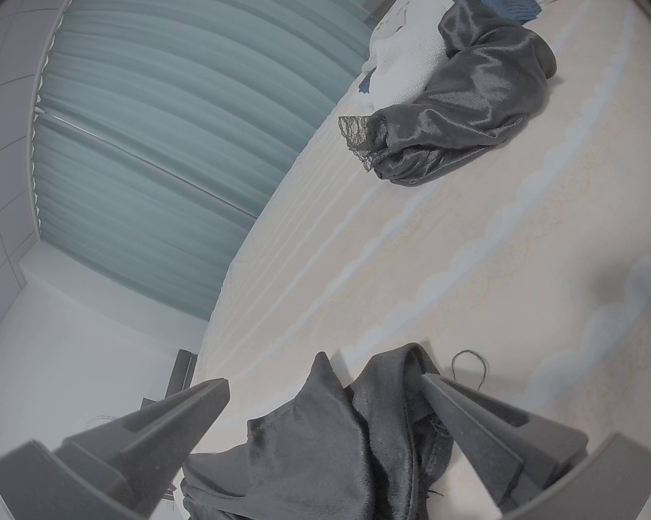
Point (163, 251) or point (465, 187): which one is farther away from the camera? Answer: Point (163, 251)
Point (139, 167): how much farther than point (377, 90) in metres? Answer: Around 0.976 m
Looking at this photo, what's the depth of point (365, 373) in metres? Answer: Around 0.115 m
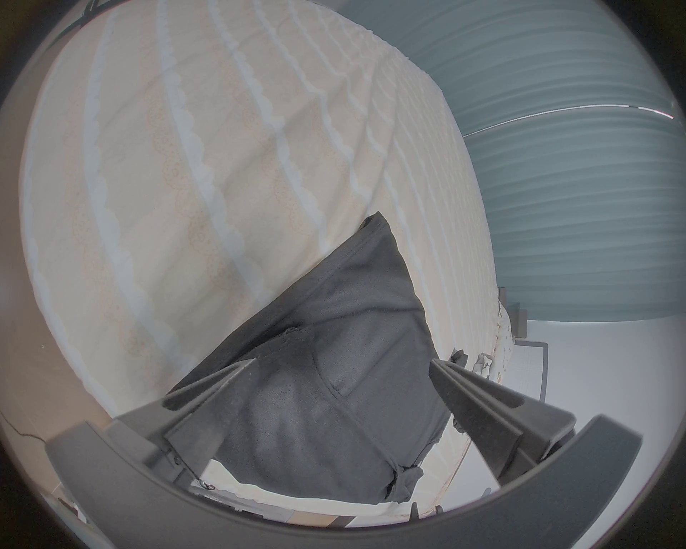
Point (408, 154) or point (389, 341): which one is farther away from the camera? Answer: Point (408, 154)
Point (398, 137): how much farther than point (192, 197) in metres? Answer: Around 0.174 m
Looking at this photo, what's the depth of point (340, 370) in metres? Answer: Around 0.167 m
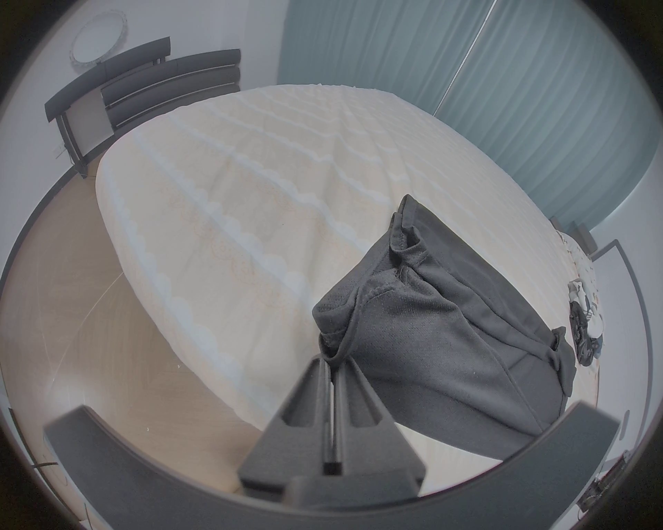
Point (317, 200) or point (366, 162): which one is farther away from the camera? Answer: Point (366, 162)
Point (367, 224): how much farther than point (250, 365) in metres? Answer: Around 0.085 m
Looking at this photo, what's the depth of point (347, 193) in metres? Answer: Around 0.202 m
